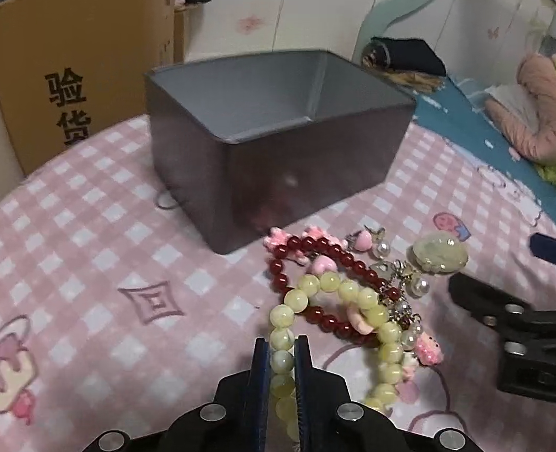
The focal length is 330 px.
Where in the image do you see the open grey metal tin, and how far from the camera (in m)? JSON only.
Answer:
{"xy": [275, 143], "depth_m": 0.134}

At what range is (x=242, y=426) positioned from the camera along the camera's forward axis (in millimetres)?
67

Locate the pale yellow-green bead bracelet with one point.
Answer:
[331, 324]

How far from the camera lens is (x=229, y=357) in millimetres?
131

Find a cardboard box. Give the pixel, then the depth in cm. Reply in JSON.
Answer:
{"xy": [80, 74], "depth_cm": 60.8}

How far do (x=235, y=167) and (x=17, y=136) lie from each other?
3.010ft

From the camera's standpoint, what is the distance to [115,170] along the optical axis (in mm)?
203

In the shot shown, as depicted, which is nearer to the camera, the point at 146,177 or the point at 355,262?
the point at 355,262

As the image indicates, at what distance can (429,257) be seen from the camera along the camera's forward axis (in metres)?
0.179

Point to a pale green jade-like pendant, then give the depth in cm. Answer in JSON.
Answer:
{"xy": [438, 253], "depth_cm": 18.2}

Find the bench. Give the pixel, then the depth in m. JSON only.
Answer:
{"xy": [75, 259], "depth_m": 0.151}

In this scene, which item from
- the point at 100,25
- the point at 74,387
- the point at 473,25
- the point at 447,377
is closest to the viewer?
the point at 74,387

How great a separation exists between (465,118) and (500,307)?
52.77 inches

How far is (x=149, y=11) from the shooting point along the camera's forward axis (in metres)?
0.555

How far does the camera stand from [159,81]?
0.170 meters

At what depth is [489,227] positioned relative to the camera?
0.737 feet

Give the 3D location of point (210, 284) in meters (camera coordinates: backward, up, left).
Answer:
(-0.155, -0.028, 0.033)

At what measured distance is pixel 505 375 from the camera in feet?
0.315

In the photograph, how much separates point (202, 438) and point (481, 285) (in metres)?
0.143

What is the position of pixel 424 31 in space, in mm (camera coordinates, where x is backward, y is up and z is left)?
(-1287, 988, -705)

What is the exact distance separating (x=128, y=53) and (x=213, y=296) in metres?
0.703

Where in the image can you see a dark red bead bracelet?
(328, 253)

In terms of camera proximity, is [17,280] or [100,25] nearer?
[17,280]
